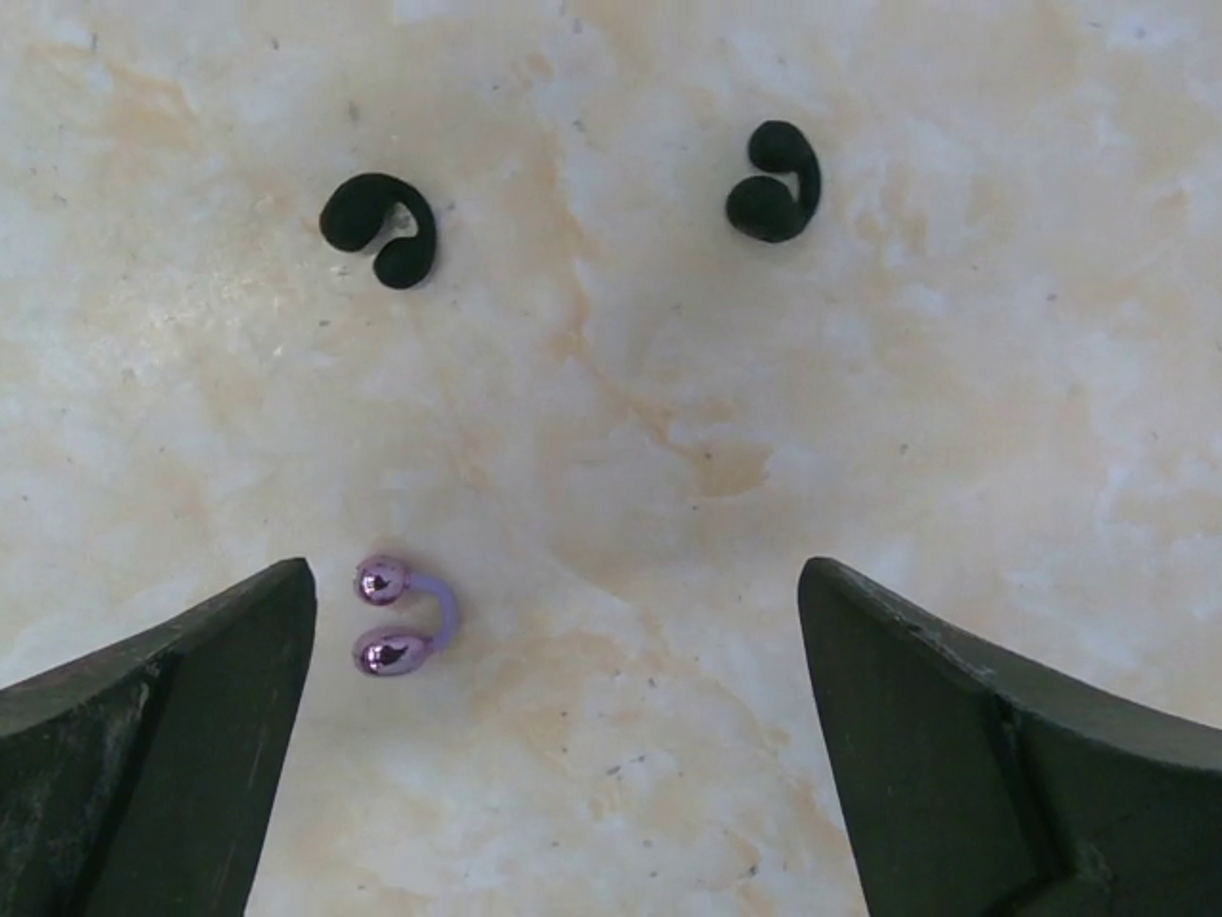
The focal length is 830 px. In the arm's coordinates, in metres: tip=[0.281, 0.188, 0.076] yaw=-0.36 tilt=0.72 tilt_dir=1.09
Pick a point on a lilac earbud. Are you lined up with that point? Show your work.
Lilac earbud: at (390, 648)
Spot straight below the gripper: (534, 507)
Offset right in the image ≈ -0.037 m
Offset up in the image ≈ -0.035 m
Image right, in the arm's axes = (cos(yaw), sin(yaw)) = (cos(-0.36), sin(-0.36)) = (0.936, -0.352)
Image up, in the arm's axes = (-sin(yaw), cos(yaw)) = (0.352, 0.936)
Move = offset right · image right + offset up · image up = -0.037 · (0.936, -0.352) + (-0.035) · (0.352, 0.936) = (-0.047, -0.020) m
New position = tip + move = (0.281, 0.188) + (-0.047, -0.020) = (0.234, 0.168) m
Length of the move = √((-0.047)² + (-0.020)²) = 0.051 m
Lined up (within 0.02 m)? 0.051 ≥ 0.02, so no
